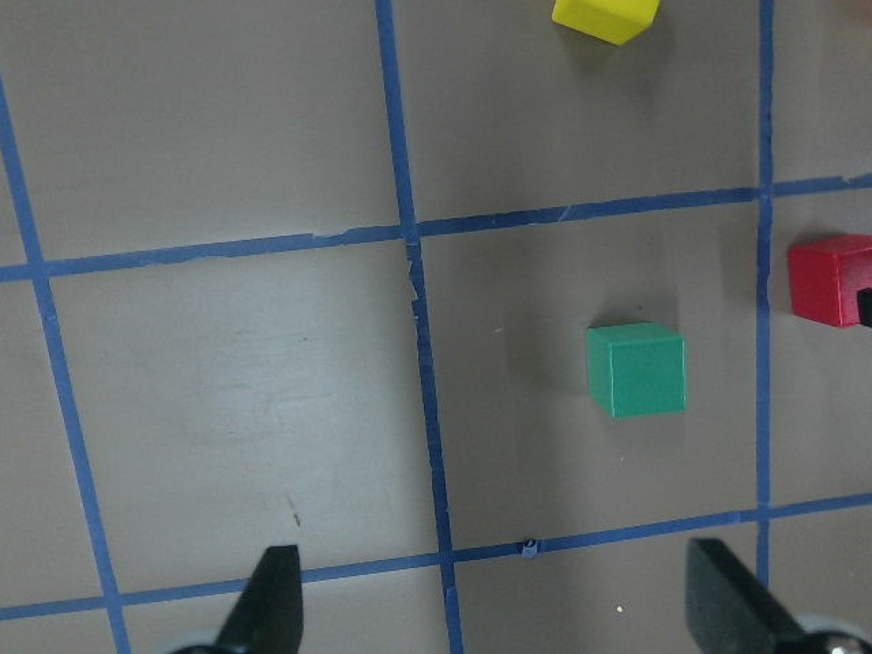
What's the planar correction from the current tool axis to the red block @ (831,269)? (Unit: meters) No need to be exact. Right 0.23 m, up 0.07 m.
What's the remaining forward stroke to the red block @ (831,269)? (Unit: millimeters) 252 mm.
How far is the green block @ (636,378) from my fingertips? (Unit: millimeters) 264 mm.
